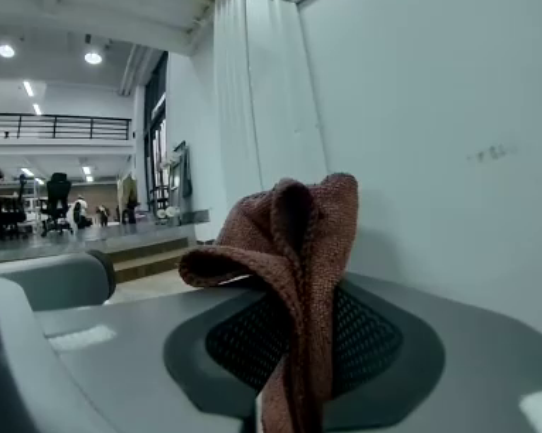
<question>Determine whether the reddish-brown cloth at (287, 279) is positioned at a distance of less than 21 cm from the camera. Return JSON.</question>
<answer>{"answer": true}</answer>
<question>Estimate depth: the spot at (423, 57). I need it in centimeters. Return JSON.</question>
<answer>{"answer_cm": 6.3}</answer>
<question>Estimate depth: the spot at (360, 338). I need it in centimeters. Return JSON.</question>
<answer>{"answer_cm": 7.6}</answer>
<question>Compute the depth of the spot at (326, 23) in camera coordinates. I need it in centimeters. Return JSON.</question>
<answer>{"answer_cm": 9.2}</answer>
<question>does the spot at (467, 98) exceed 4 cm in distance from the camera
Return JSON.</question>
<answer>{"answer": true}</answer>
